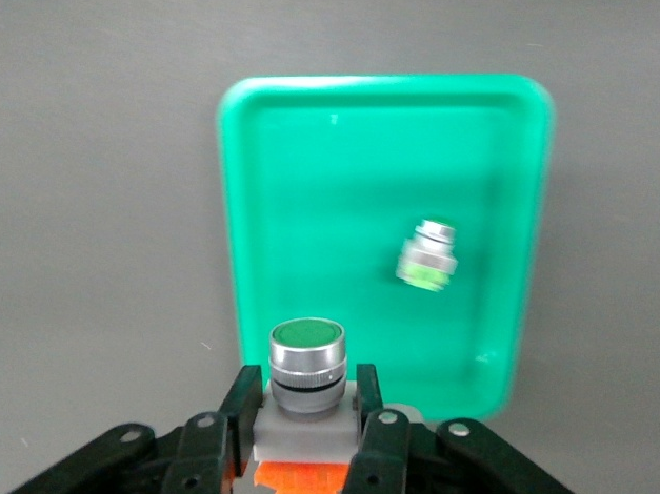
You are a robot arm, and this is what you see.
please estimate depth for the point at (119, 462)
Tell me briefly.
About 9.9 cm.
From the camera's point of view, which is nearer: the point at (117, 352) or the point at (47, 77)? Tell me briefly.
Going with the point at (47, 77).
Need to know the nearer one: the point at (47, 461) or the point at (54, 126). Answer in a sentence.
It looks like the point at (54, 126) is nearer.
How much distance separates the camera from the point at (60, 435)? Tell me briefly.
Looks like 48.0 cm.
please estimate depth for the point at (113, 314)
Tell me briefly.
42.2 cm.
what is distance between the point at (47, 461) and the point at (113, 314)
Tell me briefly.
Approximately 23.6 cm.
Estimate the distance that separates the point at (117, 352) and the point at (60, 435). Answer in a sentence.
That's roughly 14.8 cm.
